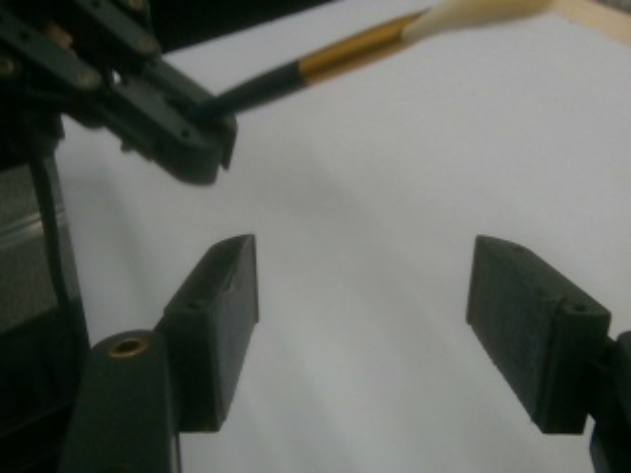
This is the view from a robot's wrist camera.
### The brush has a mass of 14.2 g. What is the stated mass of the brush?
14.2 g

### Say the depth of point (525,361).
It's 78 millimeters away.

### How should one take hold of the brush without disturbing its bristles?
Grasp it gently by its rigid shaft and avoid pressing on the pale tip.

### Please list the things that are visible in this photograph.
Brush, black gripper jaws, black mechanical arm, white surface

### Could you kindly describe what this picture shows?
A black mechanical arm at the upper left holds a brush over a white surface, while two dark gripper jaws stand open in the foreground.

